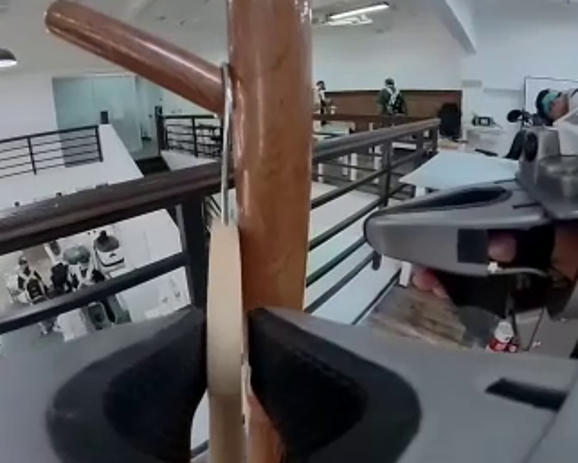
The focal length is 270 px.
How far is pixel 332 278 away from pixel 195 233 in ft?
3.540

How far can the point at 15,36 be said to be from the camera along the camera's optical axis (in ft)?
8.155

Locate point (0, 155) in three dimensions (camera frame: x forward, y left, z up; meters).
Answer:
(3.193, 5.340, 1.181)

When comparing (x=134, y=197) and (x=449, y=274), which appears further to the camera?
(x=134, y=197)

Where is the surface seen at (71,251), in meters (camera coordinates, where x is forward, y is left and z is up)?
(4.202, 4.073, -0.558)

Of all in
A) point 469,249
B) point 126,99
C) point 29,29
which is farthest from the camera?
point 126,99

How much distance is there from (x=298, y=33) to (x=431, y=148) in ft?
8.602

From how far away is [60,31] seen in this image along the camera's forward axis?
0.066 m

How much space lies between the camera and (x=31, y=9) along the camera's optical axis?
247.0 cm

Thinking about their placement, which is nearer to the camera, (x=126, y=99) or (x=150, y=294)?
(x=150, y=294)

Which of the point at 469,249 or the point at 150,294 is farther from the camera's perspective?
the point at 150,294

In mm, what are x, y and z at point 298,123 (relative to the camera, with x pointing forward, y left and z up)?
(95, -4, 39)

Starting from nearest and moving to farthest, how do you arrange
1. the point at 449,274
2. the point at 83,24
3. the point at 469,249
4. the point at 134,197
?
the point at 83,24, the point at 469,249, the point at 449,274, the point at 134,197

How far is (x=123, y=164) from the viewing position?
3.902m

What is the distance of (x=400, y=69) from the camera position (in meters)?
4.787

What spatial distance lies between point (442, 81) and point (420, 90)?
438 millimetres

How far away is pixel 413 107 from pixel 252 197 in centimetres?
581.2

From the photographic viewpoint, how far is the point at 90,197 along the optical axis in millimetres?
474

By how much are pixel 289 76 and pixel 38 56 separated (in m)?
6.247

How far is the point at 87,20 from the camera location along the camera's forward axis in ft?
0.218

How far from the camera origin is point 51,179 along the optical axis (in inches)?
151.63

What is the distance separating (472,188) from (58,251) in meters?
5.958

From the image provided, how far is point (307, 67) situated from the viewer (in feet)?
0.292
